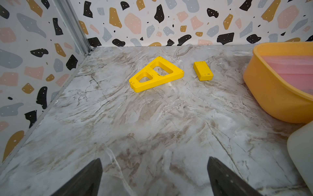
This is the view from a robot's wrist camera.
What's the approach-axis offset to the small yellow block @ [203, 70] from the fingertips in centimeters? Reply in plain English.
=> The axial distance from the jaws to the small yellow block @ [203, 70] is 21.1 cm.
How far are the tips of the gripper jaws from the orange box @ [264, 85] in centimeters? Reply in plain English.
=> The orange box @ [264, 85] is located 23.0 cm from the end effector's fingertips.
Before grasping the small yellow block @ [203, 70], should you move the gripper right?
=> yes
